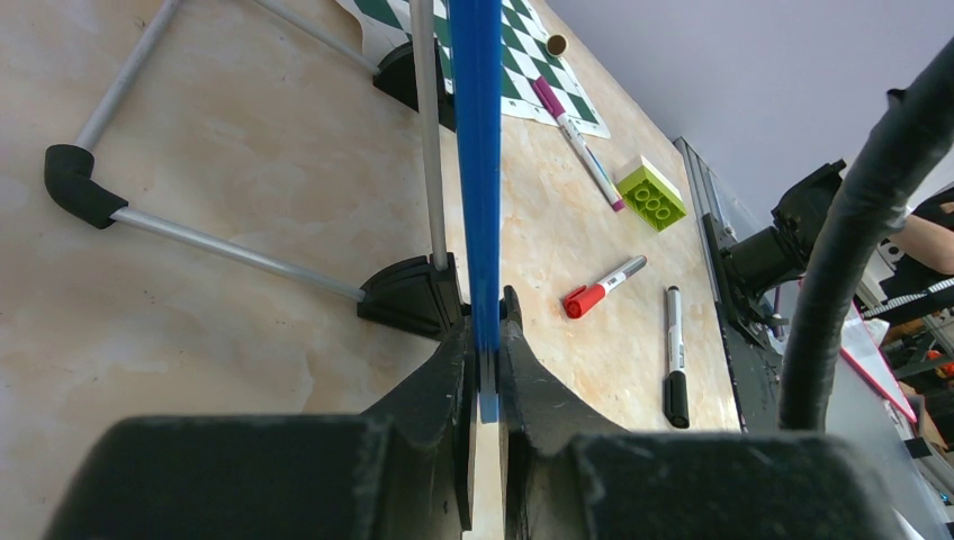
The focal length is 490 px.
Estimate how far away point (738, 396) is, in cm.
40.7
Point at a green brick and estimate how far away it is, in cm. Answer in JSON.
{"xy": [650, 194], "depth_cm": 45.4}
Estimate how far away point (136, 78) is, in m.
0.17
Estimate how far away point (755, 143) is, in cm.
77.3
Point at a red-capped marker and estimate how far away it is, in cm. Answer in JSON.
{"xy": [584, 297], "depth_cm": 29.6}
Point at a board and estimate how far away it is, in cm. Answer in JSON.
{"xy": [524, 70], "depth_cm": 45.0}
